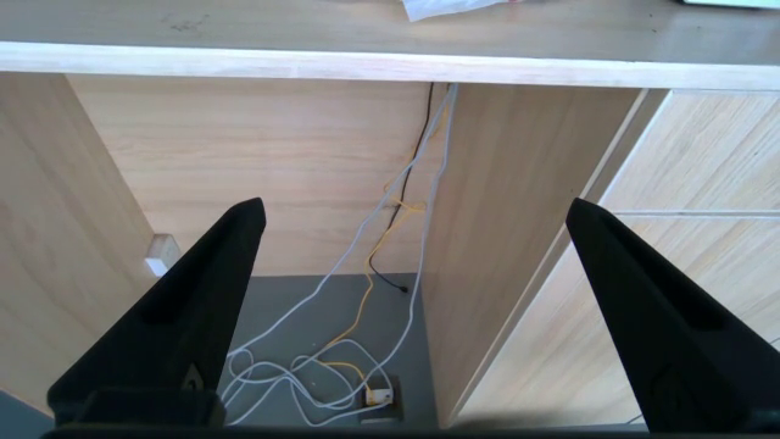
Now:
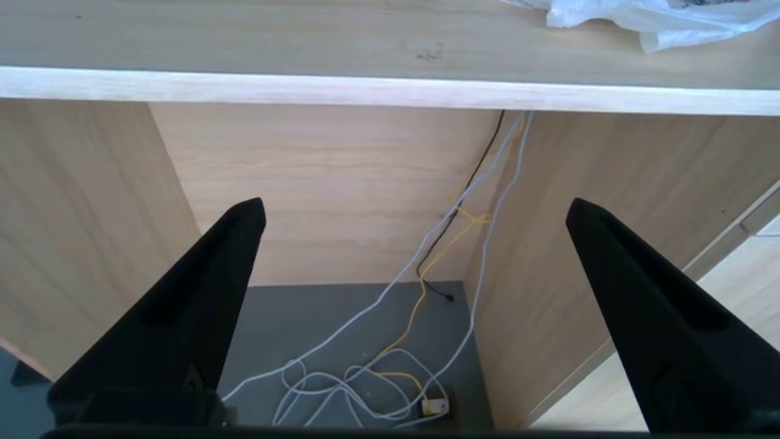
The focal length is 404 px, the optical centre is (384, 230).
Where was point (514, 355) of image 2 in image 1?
[449, 345]
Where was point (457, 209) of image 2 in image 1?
[400, 199]
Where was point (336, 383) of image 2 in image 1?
[282, 372]
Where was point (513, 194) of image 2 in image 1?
[447, 183]
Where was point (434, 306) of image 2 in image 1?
[387, 298]
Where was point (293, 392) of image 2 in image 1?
[238, 380]
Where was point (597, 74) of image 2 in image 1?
[351, 43]
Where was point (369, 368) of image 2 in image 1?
[316, 358]
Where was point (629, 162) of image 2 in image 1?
[516, 146]
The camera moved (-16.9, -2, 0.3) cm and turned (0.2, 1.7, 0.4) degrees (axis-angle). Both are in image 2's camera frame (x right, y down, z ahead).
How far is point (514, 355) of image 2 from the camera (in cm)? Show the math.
Same point in image 1: (449, 345)
Lens distortion: small
Without the rotation = (449, 345) rotated by (-0.2, -1.7, -0.4) degrees = (438, 346)
Parallax in x = 438 − 514 = -76 px
Pixels from centre = 438 − 384 = 54 px
Depth = (focal length × move right − pixels from centre × move ahead) / parallax = (404 × (-16.9) − 54 × 0.3) / (-76) = (-6827.6 − 16.2) / (-76) = -6843.8 / (-76) = 90.0 cm
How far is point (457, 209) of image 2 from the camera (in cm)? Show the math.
Same point in image 1: (400, 199)
Lens distortion: small
Without the rotation = (400, 199) rotated by (-0.2, -1.7, -0.4) degrees = (388, 200)
Parallax in x = 388 − 457 = -69 px
Pixels from centre = 388 − 384 = 4 px
Depth = (focal length × move right − pixels from centre × move ahead) / parallax = (404 × (-16.9) − 4 × 0.3) / (-69) = (-6827.6 − 1.2) / (-69) = -6828.8 / (-69) = 99.0 cm
